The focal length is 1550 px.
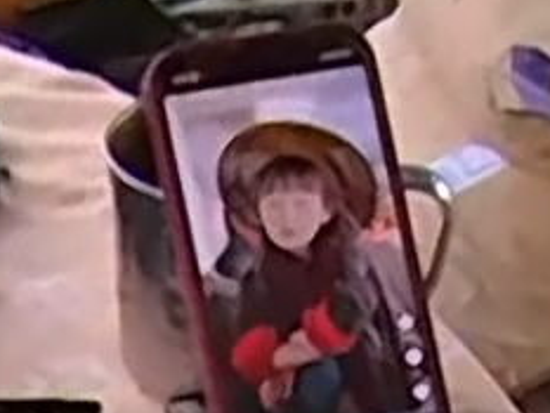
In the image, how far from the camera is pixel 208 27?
197.8cm

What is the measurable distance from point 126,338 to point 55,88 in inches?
7.83

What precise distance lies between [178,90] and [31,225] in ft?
0.60

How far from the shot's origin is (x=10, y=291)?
591mm

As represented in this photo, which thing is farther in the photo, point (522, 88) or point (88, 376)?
point (522, 88)

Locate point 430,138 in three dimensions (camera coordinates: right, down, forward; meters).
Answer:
(0.166, -0.073, 1.654)

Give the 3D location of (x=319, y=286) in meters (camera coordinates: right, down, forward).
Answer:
(0.014, 0.025, 0.481)

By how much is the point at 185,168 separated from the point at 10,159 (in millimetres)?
221

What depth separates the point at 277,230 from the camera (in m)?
0.48

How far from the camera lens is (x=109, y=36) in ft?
6.68

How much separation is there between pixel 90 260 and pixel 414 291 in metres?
0.16

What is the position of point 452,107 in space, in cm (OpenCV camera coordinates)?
(18.2, -10.2, 159.9)

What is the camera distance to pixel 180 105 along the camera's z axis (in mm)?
472

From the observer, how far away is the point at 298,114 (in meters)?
0.48

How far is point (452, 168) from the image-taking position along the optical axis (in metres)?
1.67

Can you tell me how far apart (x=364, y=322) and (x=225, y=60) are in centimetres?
9.2

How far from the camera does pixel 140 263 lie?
52.4 centimetres

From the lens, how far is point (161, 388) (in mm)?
535

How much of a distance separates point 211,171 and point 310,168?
0.03m
